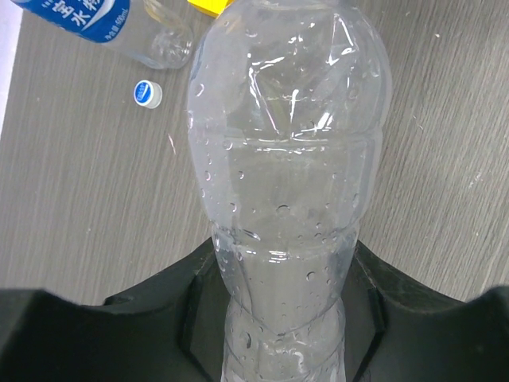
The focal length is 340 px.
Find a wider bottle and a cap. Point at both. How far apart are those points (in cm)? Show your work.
Wider bottle: at (136, 27), depth: about 30.8 cm
Cap: at (147, 95), depth: about 39.2 cm
Gap in the image plane: about 4.5 cm
Depth gap = 39.2 - 30.8 = 8.4 cm
Total distance = sqrt(gap in the image plane^2 + depth gap^2) = sqrt(4.5^2 + 8.4^2) = 9.5 cm
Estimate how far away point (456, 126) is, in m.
0.284
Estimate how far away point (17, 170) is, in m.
0.510
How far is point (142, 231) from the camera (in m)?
0.417
